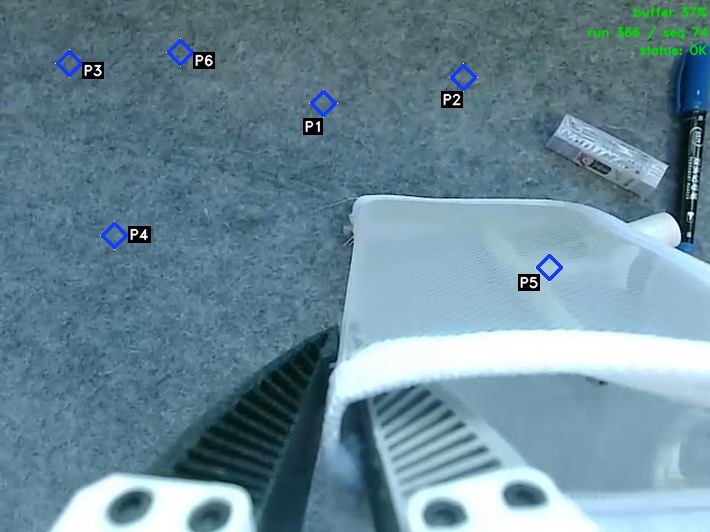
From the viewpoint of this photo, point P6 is 32.4 centimetres away.
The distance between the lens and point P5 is 25.2 centimetres.
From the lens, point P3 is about 33.2 centimetres away.
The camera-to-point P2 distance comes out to 30.0 centimetres.
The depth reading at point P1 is 30.7 centimetres.
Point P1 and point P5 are 16.3 centimetres apart.
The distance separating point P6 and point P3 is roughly 7.7 centimetres.
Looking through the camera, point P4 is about 30.6 centimetres away.
